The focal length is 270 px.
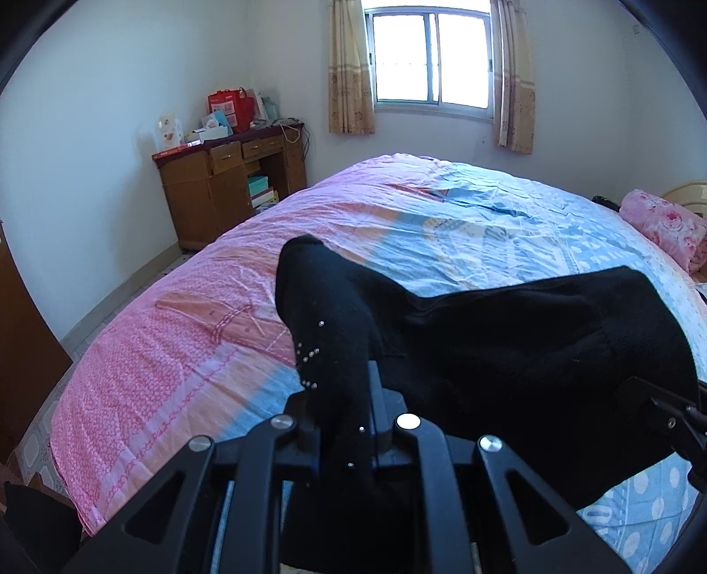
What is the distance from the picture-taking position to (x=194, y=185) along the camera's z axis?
54.66 inches

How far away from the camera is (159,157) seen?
1.309 meters

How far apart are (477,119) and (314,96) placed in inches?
53.55

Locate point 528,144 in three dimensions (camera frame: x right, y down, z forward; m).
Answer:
(1.350, -1.160, 1.399)

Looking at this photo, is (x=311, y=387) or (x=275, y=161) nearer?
(x=311, y=387)

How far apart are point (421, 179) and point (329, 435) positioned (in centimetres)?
86.7

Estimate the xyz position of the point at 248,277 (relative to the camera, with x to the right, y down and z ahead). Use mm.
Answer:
(-126, -31, 333)

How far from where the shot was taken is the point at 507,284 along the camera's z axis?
34.7 cm

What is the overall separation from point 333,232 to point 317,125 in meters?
2.118

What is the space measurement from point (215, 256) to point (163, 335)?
17.3cm

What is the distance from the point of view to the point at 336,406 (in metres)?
0.084

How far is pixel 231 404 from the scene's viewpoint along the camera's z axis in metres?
0.199

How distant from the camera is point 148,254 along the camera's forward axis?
1.544m

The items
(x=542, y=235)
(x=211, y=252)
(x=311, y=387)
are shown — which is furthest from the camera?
(x=542, y=235)

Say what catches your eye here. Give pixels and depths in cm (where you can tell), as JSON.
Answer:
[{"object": "black pants", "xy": [507, 348]}, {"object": "bed", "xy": [176, 335], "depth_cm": 25.7}, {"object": "window", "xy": [431, 58]}, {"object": "pink pillow", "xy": [663, 225]}, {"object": "wooden desk", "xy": [225, 186], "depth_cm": 146.3}]

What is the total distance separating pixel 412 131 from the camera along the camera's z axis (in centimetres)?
179.2

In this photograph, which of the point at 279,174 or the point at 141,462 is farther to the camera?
the point at 279,174

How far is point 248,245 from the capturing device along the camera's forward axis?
40.2 cm
